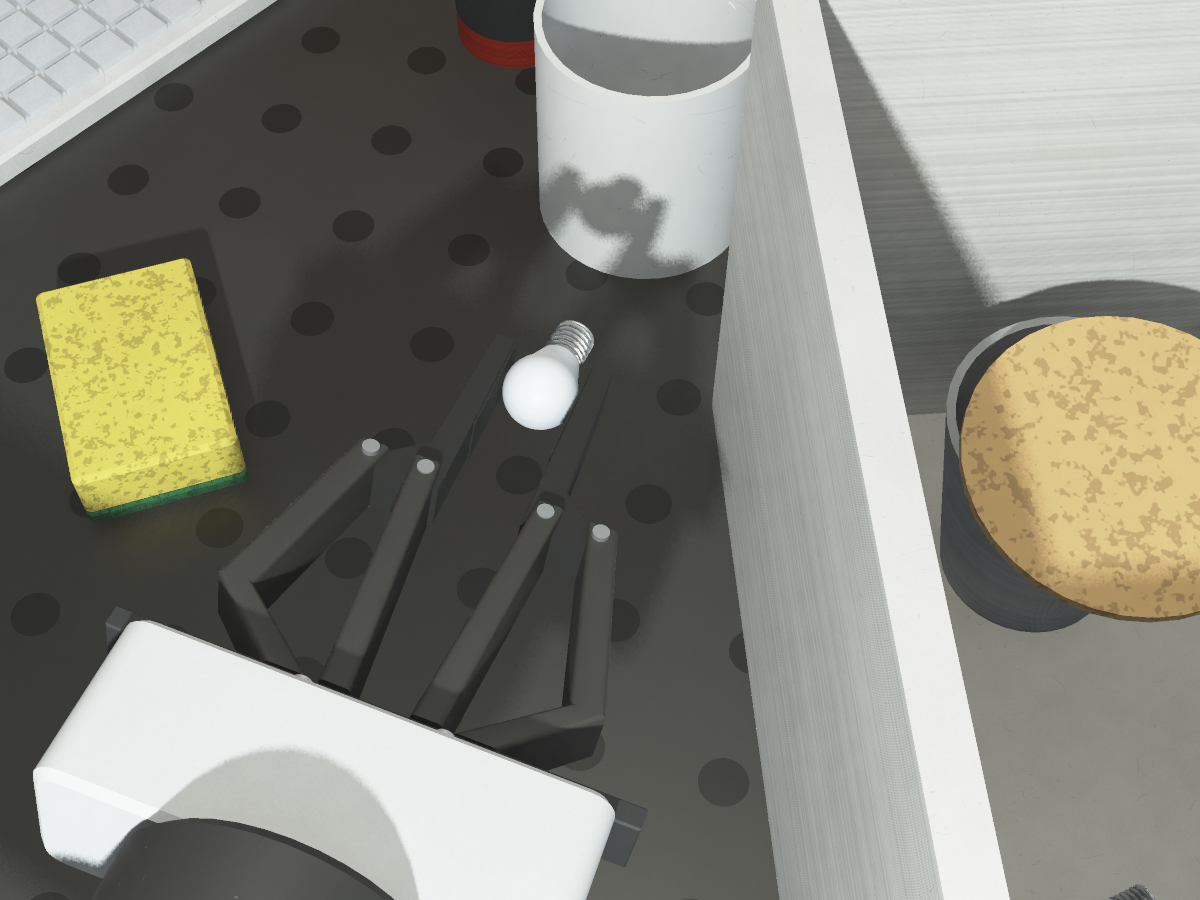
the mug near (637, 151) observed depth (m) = 0.620
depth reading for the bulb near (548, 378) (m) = 0.458
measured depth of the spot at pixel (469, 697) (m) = 0.404
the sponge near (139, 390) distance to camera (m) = 0.615
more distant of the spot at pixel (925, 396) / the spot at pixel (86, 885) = spot at pixel (925, 396)
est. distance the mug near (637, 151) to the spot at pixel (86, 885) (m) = 0.316
